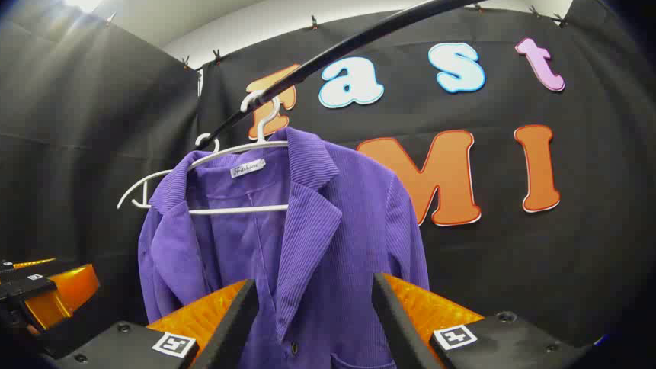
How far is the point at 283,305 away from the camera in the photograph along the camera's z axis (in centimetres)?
27.4

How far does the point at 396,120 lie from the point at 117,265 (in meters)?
1.11

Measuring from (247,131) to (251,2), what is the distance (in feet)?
4.47

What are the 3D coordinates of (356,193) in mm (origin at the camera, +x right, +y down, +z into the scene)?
(37, 13, 317)

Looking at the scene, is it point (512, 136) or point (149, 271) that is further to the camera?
point (512, 136)

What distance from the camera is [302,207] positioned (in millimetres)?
297

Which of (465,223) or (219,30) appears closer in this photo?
(465,223)

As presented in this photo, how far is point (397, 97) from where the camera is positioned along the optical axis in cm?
75.5

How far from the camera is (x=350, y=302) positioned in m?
0.31

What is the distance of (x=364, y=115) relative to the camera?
0.79m

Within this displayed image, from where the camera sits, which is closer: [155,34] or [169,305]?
[169,305]

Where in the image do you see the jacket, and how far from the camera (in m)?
(305, 261), 0.273 m

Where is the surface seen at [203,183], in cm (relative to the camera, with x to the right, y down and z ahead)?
(-19.2, -0.1, 34.3)

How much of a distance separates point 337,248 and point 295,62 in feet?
2.88

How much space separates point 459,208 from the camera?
66.6 cm

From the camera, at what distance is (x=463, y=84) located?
67.8cm

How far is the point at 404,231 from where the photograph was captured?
313mm

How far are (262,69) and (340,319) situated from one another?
103.4 centimetres
